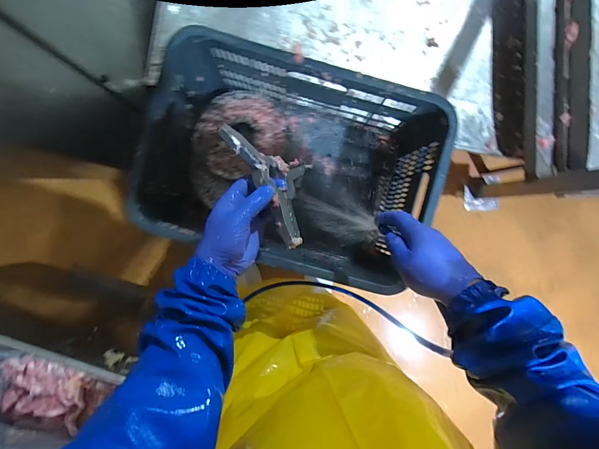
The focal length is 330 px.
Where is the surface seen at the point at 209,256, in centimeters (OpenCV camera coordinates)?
(-10.9, 3.9, 40.4)

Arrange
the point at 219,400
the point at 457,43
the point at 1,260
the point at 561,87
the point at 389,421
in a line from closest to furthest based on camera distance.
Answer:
the point at 389,421, the point at 219,400, the point at 561,87, the point at 457,43, the point at 1,260

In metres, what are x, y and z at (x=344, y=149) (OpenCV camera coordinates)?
(0.111, -0.183, 0.812)

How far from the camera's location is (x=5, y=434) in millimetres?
1033

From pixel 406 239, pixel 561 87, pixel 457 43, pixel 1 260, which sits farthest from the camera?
pixel 1 260

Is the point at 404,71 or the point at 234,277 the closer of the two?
the point at 234,277

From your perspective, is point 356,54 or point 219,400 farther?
point 356,54

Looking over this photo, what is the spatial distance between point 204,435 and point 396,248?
28.7 cm

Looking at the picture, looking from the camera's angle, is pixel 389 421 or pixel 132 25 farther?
pixel 132 25

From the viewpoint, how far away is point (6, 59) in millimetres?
633

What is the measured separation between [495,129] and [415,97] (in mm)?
589

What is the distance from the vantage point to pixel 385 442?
252mm

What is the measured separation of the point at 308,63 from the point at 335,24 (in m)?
0.562

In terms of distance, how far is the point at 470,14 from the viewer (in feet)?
3.300

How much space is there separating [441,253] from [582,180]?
0.741m

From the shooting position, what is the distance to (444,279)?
36.8cm

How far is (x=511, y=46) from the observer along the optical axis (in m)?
1.026

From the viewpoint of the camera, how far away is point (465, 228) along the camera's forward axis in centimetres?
134.3

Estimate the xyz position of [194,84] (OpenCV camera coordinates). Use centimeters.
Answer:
(-21.4, -28.7, 67.9)

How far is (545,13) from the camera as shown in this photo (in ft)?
2.879

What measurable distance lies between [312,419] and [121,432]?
0.173 m

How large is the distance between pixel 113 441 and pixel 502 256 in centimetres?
140.0

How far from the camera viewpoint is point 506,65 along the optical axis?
104.1 centimetres
